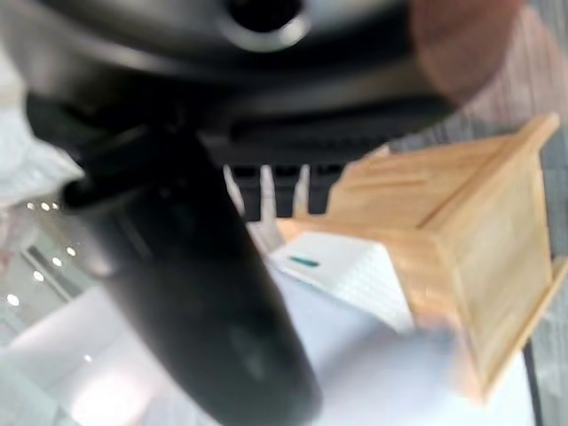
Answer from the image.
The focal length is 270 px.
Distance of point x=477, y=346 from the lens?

about 457 mm

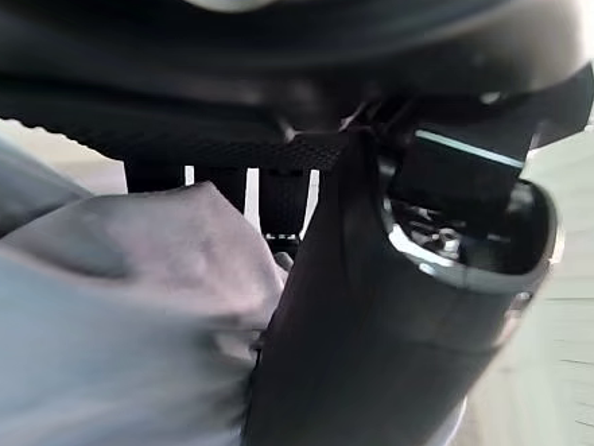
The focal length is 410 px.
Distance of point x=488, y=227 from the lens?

about 67 mm

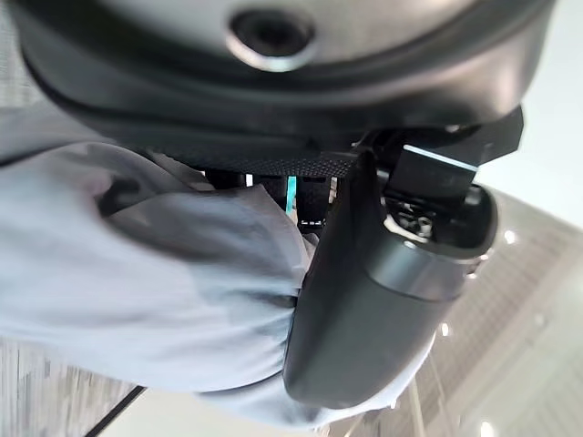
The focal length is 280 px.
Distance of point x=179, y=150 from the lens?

about 66 mm

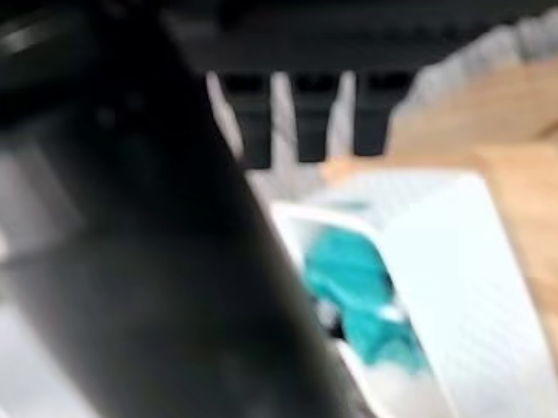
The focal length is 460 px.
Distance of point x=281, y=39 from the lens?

about 73 mm

